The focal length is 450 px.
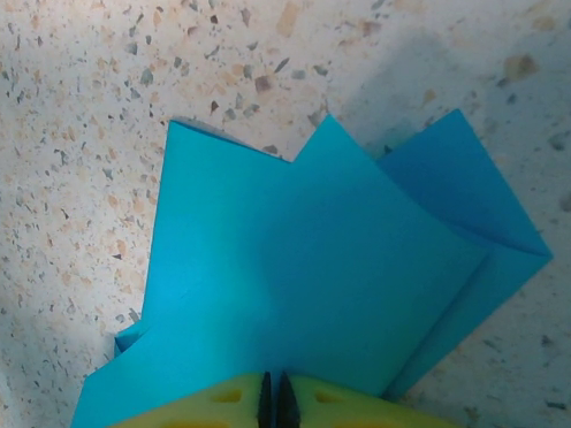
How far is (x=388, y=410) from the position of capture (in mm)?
72

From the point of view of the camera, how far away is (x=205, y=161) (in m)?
0.089

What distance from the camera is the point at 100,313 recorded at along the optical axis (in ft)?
0.391

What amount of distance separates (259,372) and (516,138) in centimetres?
6.2

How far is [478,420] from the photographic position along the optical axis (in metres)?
0.073

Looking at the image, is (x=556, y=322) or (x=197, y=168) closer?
(x=556, y=322)

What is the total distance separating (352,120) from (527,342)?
0.142 feet

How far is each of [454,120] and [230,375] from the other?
6.8 cm

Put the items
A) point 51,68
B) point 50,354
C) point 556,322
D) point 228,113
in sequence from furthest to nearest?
point 50,354, point 51,68, point 228,113, point 556,322

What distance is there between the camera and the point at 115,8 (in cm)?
9.6

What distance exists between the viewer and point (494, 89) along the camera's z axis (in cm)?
6.3

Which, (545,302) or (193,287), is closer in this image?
(545,302)

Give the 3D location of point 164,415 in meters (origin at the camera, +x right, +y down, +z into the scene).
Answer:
(-0.019, 0.032, 0.070)

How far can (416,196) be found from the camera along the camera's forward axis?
0.070 metres

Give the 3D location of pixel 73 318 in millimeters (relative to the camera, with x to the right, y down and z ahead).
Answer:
(-61, 30, 126)

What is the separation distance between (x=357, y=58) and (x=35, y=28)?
0.281 ft

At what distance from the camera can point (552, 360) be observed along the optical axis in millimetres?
66

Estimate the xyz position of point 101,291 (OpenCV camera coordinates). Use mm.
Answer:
(-49, 21, 117)

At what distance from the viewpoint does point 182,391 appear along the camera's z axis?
0.344 feet

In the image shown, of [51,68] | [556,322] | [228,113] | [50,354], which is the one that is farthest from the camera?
[50,354]

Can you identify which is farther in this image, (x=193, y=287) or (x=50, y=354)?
(x=50, y=354)

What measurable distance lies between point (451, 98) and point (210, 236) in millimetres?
52
